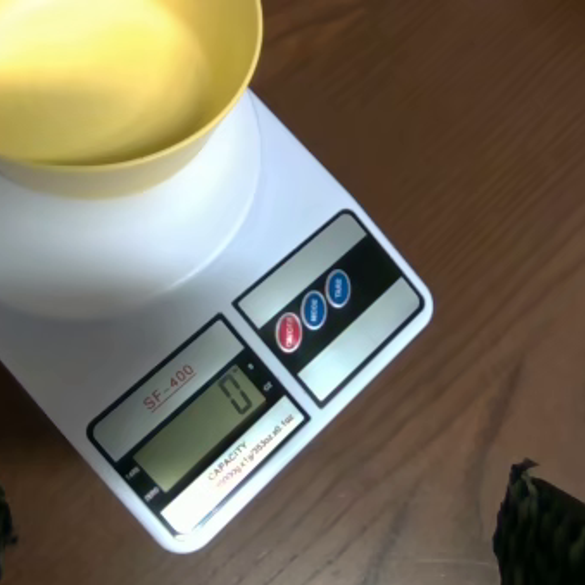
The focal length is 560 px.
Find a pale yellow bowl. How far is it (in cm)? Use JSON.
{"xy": [87, 88], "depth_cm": 21.3}
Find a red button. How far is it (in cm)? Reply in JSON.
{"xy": [290, 328], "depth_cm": 22.6}
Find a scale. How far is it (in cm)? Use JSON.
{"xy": [194, 309], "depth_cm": 21.8}
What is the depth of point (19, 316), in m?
0.21
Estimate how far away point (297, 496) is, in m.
0.23
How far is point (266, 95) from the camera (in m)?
0.28
